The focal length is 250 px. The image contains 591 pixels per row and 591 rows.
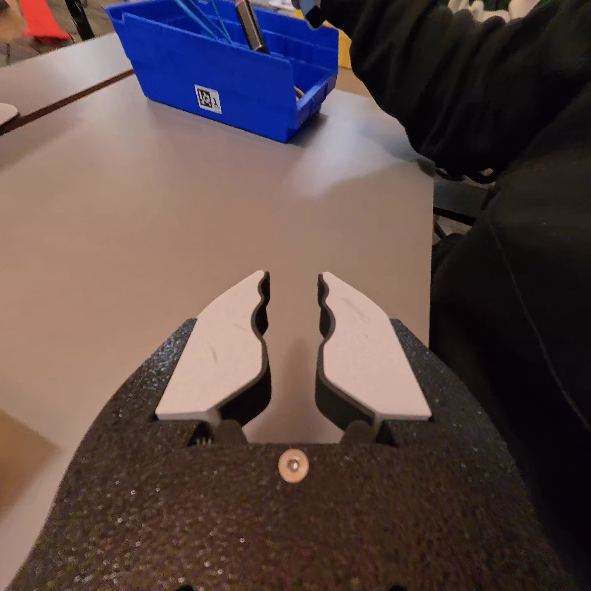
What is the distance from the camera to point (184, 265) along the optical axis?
0.25 meters

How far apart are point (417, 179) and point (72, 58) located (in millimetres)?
688

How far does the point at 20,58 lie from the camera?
2041mm

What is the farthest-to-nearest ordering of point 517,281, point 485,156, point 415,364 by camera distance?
1. point 485,156
2. point 517,281
3. point 415,364

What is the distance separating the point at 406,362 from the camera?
75mm

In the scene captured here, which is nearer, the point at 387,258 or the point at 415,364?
the point at 415,364

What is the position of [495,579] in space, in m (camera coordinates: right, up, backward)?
(0.030, -0.042, -0.037)

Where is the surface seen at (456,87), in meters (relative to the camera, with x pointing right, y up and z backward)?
(0.190, 0.246, -0.293)

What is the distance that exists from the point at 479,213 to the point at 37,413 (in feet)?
1.88

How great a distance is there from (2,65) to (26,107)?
2865 millimetres

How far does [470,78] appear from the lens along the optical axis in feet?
0.94

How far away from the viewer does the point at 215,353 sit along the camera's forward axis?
0.256 ft

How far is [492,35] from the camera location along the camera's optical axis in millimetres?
271

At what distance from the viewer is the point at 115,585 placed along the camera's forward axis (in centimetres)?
3.6

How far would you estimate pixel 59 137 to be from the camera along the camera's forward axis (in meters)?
0.34

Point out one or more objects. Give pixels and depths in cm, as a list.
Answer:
- bare grey table (160, 191): 30.8 cm
- switch (252, 28): 35.5 cm
- bin (224, 70): 33.3 cm

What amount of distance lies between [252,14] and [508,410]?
56.6 centimetres

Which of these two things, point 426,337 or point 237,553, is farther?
point 426,337
